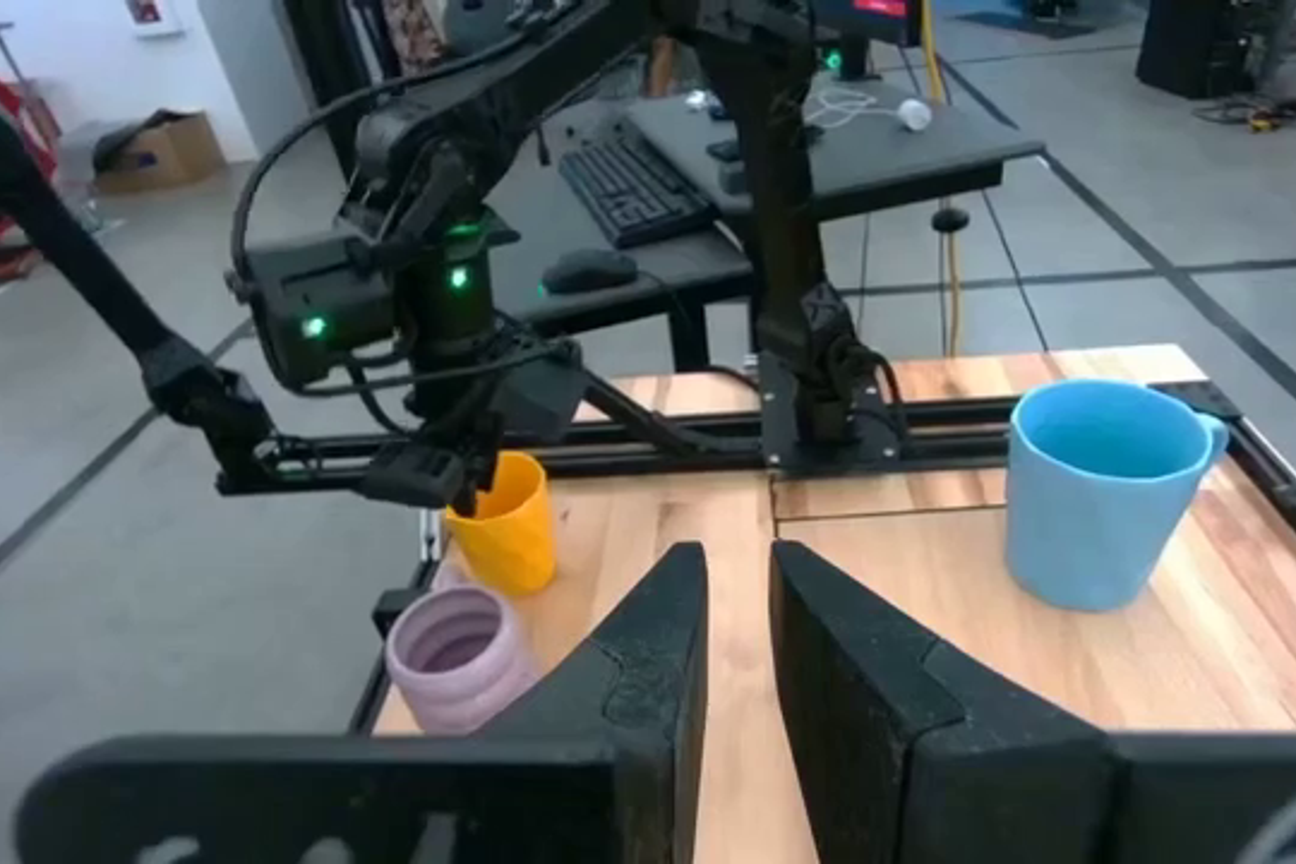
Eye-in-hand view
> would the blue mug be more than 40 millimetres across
yep
